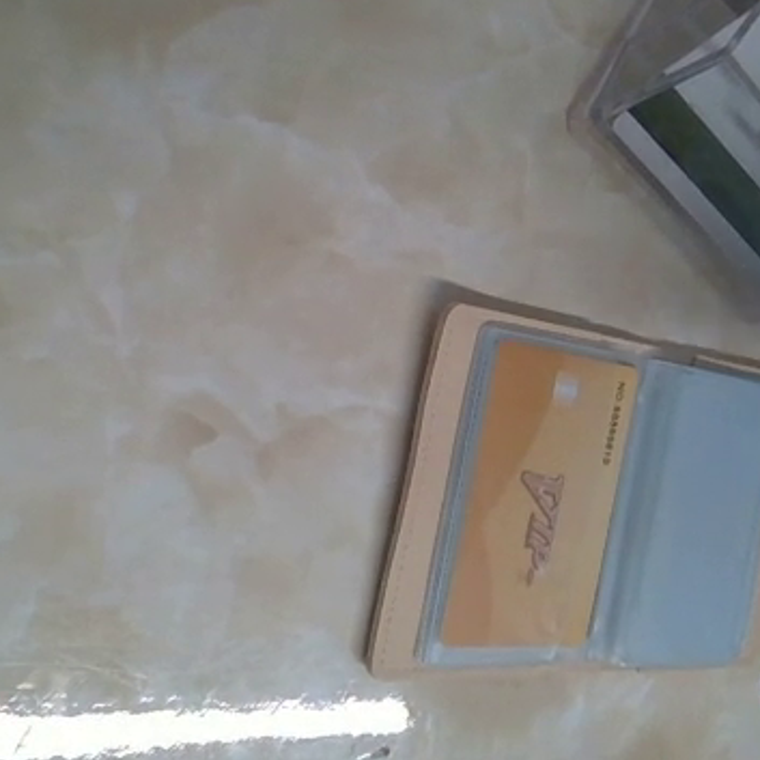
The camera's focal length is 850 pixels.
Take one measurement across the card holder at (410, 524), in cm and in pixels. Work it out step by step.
Actual size: about 10.4 cm
Edge pixels: (632, 668), (699, 350)
Size in the image = sqrt((699 - 632)^2 + (668 - 350)^2) = 325 px
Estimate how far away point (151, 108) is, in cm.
19.3
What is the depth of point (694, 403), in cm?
26.9
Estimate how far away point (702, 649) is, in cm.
27.9
